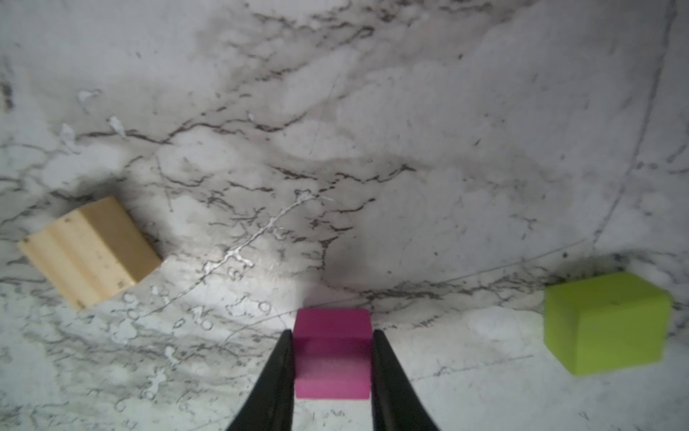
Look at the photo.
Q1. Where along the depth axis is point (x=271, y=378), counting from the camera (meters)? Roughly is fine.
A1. 0.07

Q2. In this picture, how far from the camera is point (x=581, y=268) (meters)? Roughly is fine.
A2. 0.10

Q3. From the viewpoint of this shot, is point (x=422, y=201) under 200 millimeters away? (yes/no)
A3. Yes.

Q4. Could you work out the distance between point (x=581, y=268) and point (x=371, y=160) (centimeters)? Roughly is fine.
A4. 9

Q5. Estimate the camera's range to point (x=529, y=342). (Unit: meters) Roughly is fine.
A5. 0.11

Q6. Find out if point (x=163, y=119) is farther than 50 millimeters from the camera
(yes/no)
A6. Yes.

